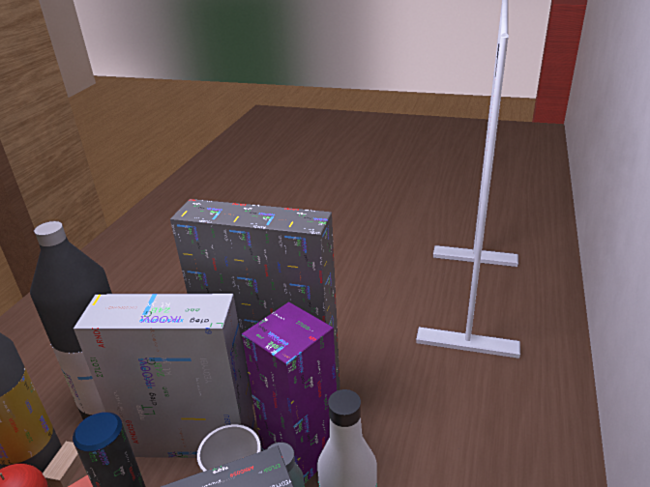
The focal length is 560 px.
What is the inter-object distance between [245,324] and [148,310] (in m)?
0.133

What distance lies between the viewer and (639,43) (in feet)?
2.665

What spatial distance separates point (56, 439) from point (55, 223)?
303 millimetres

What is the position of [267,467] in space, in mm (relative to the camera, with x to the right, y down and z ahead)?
(-52, 202, 504)

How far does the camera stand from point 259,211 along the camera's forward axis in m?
0.671

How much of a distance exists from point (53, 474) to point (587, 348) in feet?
2.580

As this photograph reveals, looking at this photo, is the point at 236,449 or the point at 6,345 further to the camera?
the point at 236,449

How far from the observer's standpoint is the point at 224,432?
0.690 metres

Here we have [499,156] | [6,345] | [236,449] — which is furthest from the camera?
[499,156]

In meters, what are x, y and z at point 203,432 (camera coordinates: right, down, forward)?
(-0.154, 0.241, 0.714)

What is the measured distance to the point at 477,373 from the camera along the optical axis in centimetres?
84.5

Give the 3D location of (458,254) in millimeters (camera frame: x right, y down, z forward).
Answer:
(263, 22, 1093)

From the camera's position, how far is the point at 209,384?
26.17 inches

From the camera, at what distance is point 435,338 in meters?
0.896

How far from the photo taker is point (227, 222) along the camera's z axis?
65.1 centimetres

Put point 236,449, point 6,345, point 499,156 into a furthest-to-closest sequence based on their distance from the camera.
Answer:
point 499,156, point 236,449, point 6,345

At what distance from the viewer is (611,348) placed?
0.746 metres

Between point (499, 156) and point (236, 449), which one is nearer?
point (236, 449)

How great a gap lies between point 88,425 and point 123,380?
62mm

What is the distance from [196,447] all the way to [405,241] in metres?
0.613

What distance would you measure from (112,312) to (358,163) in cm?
96.0

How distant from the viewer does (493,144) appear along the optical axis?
0.707 meters

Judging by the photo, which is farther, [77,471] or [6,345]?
[77,471]
